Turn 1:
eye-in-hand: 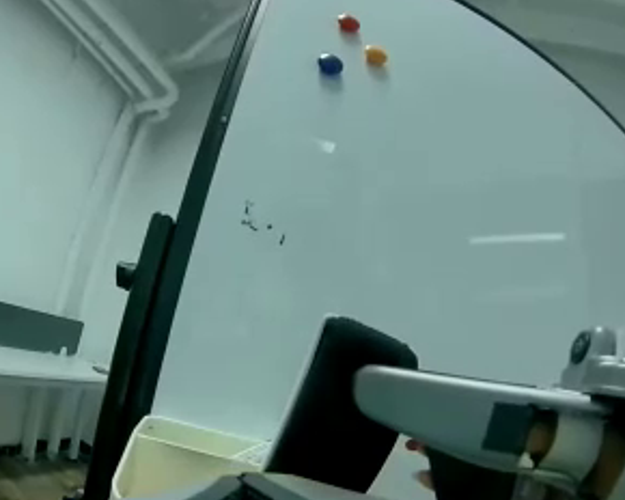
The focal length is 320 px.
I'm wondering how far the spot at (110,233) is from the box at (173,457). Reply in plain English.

Somewhere around 2393mm.

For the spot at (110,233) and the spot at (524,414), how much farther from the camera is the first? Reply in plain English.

My estimate is 2007mm.

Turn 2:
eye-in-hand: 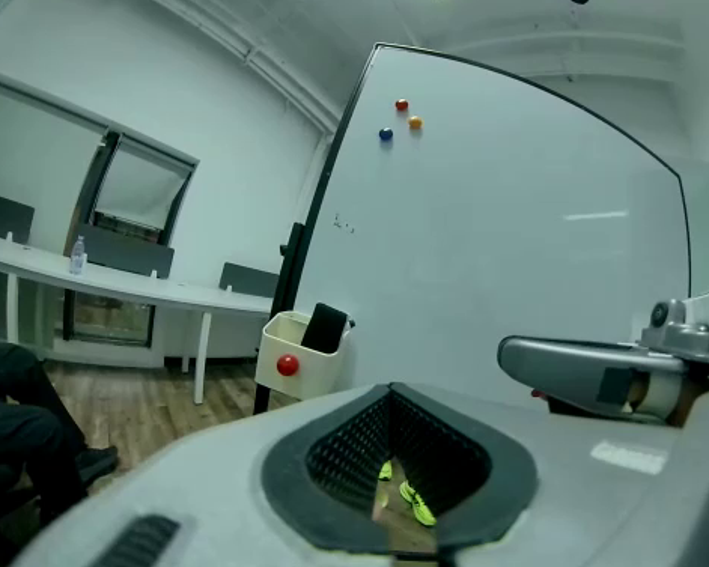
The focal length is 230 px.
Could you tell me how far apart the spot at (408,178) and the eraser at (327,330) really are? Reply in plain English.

Roughly 321mm.

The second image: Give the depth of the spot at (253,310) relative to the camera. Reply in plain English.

Its depth is about 1663mm.

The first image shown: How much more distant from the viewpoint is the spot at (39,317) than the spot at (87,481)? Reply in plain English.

Close to 1366mm.

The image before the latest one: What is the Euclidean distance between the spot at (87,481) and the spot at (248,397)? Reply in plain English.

Somewhere around 153mm.

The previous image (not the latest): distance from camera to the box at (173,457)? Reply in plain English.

I'd estimate 174mm.

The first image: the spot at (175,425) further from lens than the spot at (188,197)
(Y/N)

N

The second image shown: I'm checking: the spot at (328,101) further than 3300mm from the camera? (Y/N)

N

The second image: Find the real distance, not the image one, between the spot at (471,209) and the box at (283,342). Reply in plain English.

I get 402mm.

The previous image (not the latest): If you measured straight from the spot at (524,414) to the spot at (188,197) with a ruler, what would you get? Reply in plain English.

Best guess: 274mm.

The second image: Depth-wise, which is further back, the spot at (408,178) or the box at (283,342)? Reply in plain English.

That would be the spot at (408,178).

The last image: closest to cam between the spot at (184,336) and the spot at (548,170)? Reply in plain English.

That would be the spot at (548,170).

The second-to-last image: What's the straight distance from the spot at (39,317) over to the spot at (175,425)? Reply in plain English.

They're about 2065mm apart.

